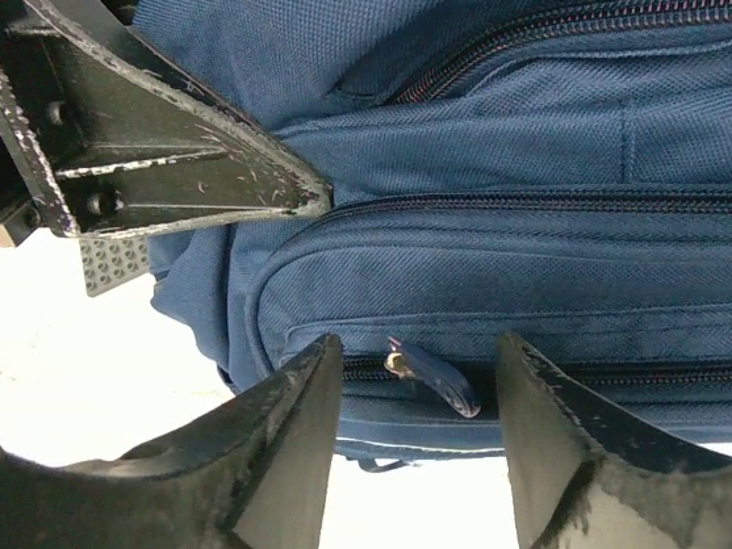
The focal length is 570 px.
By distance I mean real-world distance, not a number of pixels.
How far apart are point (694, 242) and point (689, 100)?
0.106ft

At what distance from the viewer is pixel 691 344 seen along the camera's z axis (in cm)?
14.3

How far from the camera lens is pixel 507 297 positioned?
0.148 metres

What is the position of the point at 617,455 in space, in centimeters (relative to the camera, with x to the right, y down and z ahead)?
(3.0, 2.2, 6.5)

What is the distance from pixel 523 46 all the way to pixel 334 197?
7.6 cm

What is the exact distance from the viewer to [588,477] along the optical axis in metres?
0.066

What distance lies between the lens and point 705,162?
4.74 inches

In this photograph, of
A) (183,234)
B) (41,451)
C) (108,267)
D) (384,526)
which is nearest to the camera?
(183,234)

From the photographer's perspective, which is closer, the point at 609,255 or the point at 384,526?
the point at 609,255

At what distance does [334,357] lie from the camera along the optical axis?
13.8 cm

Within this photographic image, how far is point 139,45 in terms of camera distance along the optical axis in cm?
16.5

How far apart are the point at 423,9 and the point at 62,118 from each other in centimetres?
11.7

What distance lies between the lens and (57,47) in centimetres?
16.4

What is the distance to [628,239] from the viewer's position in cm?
13.0

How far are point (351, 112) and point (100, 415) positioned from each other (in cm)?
52.4

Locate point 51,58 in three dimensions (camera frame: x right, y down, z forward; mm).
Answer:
(-87, -60, 166)

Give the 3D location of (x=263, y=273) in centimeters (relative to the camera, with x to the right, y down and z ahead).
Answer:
(-3.3, 0.0, 19.0)

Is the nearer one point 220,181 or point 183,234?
point 220,181

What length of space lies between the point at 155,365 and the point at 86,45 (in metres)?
0.472

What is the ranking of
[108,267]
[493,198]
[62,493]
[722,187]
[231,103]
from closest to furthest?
[62,493] → [722,187] → [493,198] → [231,103] → [108,267]

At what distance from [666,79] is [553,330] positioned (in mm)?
67

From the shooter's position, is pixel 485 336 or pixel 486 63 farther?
pixel 485 336

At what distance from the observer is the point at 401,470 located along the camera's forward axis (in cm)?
48.0
